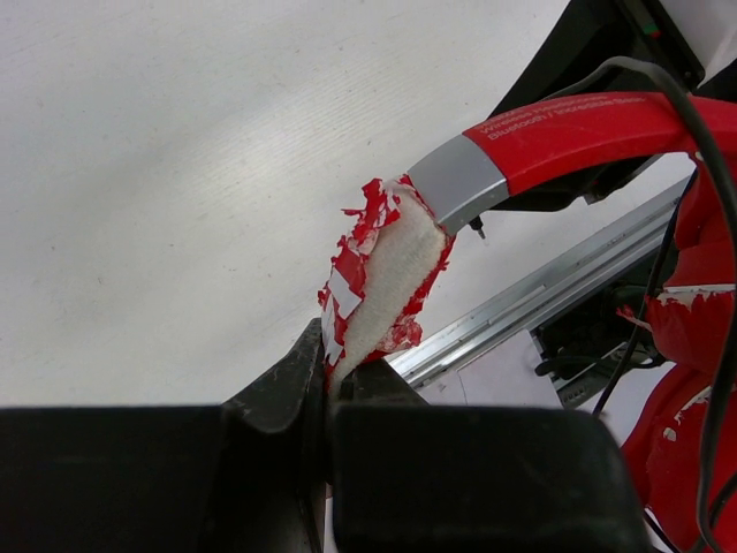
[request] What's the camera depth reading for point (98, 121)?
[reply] Close to 37.6 centimeters.
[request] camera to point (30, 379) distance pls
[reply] Somewhere near 38.7 centimeters.
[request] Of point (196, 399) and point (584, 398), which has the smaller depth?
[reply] That would be point (196, 399).
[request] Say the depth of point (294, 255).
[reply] Point (294, 255) sits about 42.4 centimeters away.
